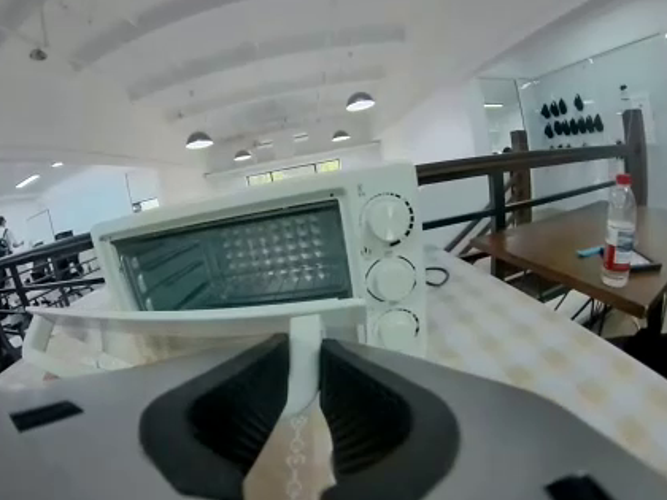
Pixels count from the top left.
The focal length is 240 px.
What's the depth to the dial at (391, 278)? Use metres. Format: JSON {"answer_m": 0.234}
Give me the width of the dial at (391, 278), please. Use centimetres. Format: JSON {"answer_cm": 5.0}
